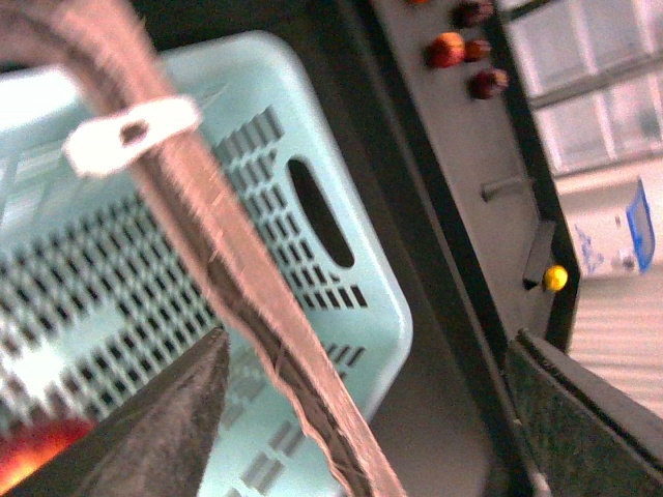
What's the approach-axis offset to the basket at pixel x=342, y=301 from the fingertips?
25.2 centimeters in the pointing direction.
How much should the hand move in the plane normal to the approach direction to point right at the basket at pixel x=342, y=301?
You'd move 0.3 centimeters right and 17.5 centimeters down.
